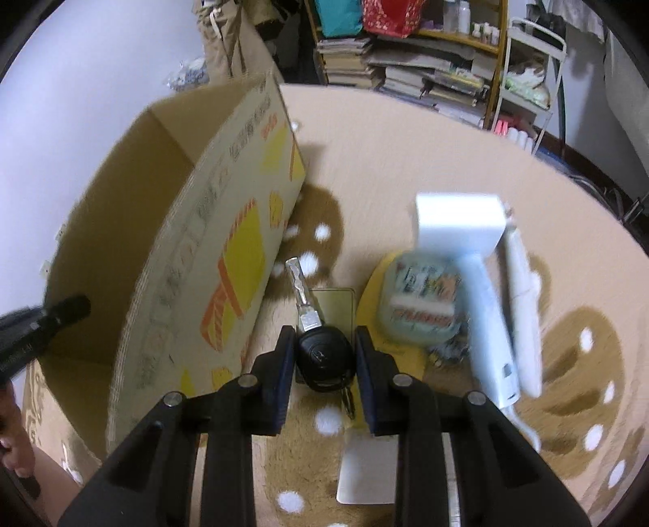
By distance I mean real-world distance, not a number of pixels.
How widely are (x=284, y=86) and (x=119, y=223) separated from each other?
35.7 centimetres

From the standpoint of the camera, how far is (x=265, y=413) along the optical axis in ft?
0.221

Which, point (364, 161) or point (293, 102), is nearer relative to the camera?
point (364, 161)

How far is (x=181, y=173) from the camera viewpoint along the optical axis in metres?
0.227

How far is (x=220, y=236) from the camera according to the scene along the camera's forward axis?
0.122m

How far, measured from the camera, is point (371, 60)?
662 mm

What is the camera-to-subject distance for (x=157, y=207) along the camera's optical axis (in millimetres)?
210

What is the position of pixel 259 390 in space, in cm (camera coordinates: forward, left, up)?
(7.6, 2.2, -4.1)

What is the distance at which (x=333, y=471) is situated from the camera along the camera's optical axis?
0.127 metres

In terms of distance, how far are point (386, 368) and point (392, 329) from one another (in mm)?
53

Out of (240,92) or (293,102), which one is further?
(293,102)

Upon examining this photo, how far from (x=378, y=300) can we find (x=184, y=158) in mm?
244

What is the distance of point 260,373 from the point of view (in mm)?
85

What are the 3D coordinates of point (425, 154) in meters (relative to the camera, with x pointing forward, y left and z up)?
(0.219, -0.104, 0.117)

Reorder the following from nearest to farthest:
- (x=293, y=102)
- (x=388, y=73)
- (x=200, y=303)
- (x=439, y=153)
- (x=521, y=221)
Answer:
(x=200, y=303), (x=521, y=221), (x=439, y=153), (x=293, y=102), (x=388, y=73)

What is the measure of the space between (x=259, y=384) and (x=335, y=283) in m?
0.111

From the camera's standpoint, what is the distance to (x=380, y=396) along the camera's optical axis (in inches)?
2.86
